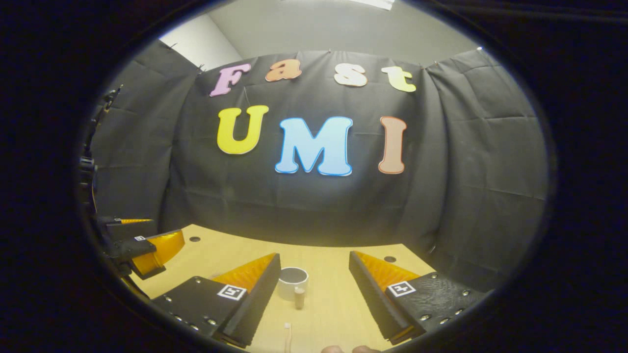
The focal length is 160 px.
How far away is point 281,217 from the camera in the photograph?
30.30 inches

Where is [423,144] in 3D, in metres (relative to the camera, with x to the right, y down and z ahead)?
(0.607, -0.229, 0.712)

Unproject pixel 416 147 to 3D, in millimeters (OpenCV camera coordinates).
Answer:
(562, -205, 727)

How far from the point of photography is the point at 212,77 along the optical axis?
31.57 inches

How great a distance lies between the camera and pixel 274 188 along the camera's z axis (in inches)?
30.50

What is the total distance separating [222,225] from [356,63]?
1.50m

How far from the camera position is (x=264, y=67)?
81.8 centimetres

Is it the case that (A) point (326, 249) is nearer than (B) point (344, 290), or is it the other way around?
(B) point (344, 290)

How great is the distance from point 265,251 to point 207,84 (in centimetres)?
139.6

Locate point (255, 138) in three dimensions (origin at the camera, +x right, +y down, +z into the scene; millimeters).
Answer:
(-323, -256, 791)

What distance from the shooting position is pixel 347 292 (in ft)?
1.20

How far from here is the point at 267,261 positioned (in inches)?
4.66

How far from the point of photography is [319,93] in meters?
0.79

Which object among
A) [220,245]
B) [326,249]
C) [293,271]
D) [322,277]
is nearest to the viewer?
[293,271]

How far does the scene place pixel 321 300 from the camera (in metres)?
0.33

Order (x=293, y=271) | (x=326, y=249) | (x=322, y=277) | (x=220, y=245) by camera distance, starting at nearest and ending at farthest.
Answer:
(x=293, y=271) < (x=322, y=277) < (x=220, y=245) < (x=326, y=249)

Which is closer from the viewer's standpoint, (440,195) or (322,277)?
(322,277)

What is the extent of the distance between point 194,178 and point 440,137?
5.101 feet

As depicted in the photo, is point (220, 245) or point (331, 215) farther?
point (331, 215)

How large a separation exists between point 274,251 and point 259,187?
14.74 inches

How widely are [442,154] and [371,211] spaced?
0.59 meters

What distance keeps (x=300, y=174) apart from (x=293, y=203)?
6.60 inches

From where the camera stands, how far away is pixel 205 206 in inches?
30.80
